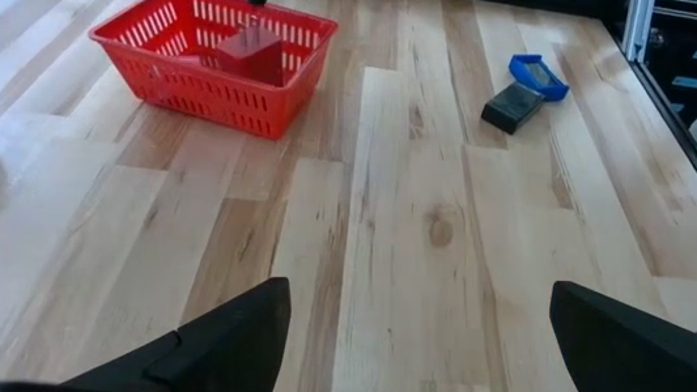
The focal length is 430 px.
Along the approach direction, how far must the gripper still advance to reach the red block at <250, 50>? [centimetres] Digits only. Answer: 24.1
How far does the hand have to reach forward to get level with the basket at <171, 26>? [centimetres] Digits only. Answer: 30.6
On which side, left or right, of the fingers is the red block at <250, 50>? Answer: left
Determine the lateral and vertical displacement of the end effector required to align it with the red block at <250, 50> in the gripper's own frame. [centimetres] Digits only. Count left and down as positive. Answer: [+10.8, -7.5]
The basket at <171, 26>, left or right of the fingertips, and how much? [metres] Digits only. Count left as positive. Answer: +0.194
